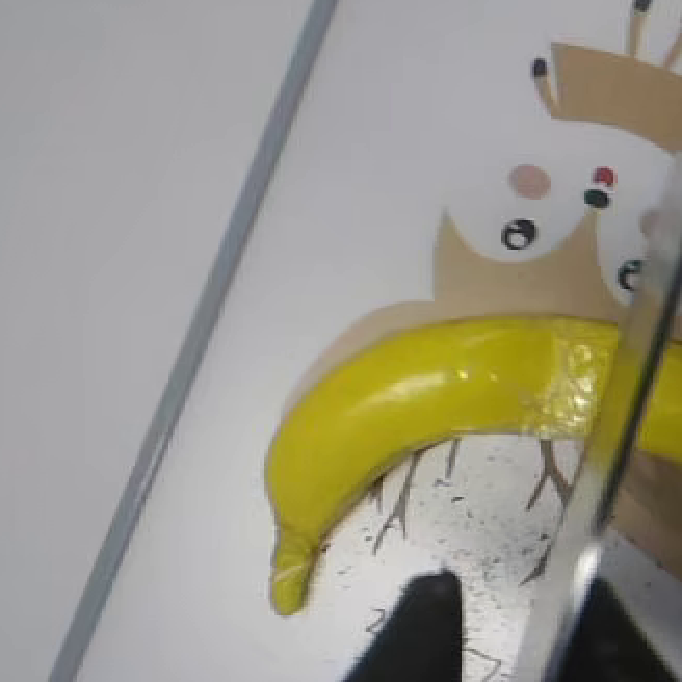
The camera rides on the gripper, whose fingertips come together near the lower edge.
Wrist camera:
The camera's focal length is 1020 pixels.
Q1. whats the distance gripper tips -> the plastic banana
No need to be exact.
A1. Around 168 millimeters, I'd say.

